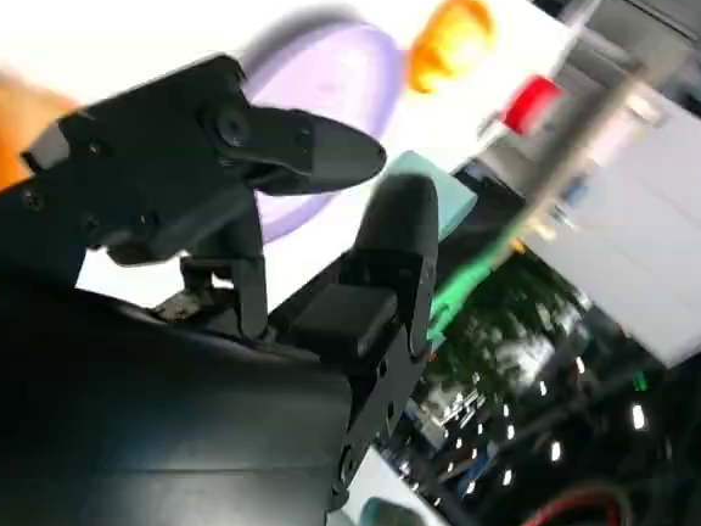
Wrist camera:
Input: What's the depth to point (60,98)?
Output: Approximately 20.5 centimetres.
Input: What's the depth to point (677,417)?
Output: Approximately 337.3 centimetres.
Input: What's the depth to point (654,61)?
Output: Approximately 203.5 centimetres.
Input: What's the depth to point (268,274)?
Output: Approximately 54.9 centimetres.
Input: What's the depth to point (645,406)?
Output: Approximately 374.1 centimetres.
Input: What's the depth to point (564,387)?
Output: Approximately 410.3 centimetres.
